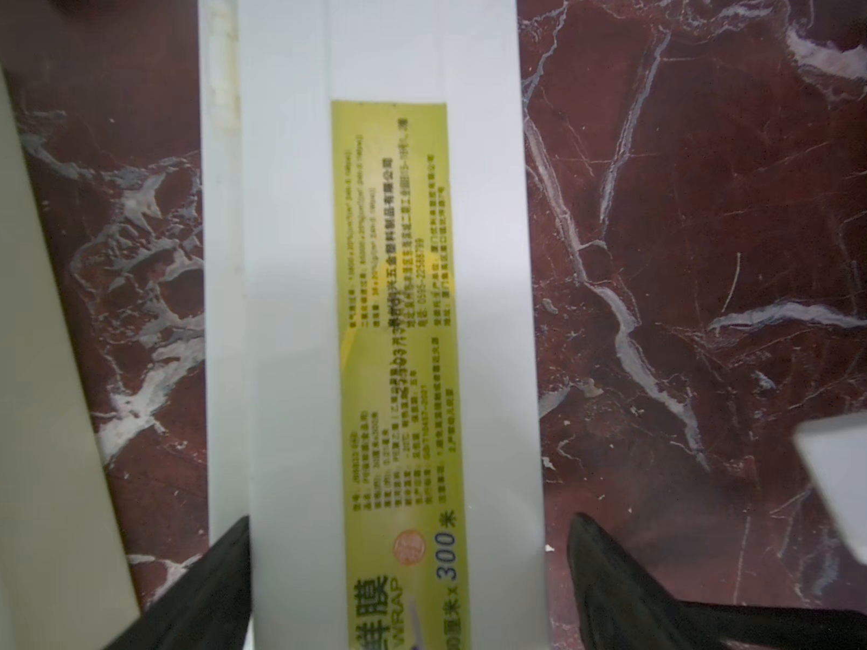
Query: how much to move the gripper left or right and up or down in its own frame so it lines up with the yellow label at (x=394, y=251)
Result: 0.5 centimeters left / 6.1 centimeters up
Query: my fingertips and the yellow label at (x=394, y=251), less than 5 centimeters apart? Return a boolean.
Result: false
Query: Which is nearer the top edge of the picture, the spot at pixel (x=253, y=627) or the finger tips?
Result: the finger tips
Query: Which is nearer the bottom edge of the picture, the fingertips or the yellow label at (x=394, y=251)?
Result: the fingertips
